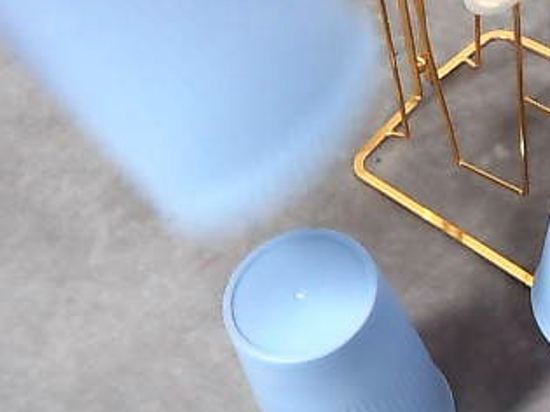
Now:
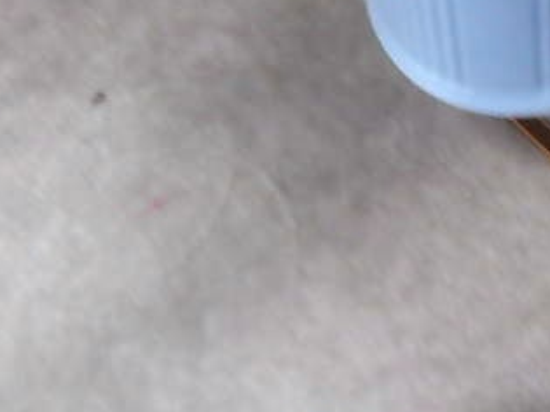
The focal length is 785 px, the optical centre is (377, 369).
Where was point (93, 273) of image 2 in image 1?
[173, 300]
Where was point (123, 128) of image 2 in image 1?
[186, 230]
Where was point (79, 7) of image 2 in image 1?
hidden
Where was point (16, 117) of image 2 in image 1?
[126, 233]
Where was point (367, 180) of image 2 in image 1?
hidden
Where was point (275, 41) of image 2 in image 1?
hidden
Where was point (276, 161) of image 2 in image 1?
[271, 233]
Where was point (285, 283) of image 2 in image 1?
hidden
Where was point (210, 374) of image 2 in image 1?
hidden
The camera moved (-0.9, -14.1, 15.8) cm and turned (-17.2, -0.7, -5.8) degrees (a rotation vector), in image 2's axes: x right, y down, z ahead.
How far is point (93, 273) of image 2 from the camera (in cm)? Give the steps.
Same point in image 1: (173, 300)
Lens distortion: small
Without the rotation = (173, 300) rotated by (17.2, 0.7, 5.8) degrees = (189, 27)
Disparity in y = 27 − 273 = -246 px
Pixels from centre = 27 − 369 = -342 px
Depth = (focal length × move down − pixels from centre × move ahead) ÷ disparity = (785 × (-14.1) − (-342) × 15.8) ÷ (-246) = (-11068.5 − (-5403.6)) ÷ (-246) = -5664.9 ÷ (-246) = 23.0 cm
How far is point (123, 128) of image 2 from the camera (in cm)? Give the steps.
Same point in image 1: (186, 230)
Lens distortion: small
Without the rotation = (186, 230) rotated by (17.2, 0.7, 5.8) degrees = (205, -55)
Disparity in y = -55 − 128 = -183 px
Pixels from centre = -55 − 369 = -424 px
Depth = (focal length × move down − pixels from centre × move ahead) ÷ disparity = (785 × (-14.1) − (-424) × 15.8) ÷ (-183) = (-11068.5 − (-6699.2)) ÷ (-183) = -4369.3 ÷ (-183) = 23.9 cm
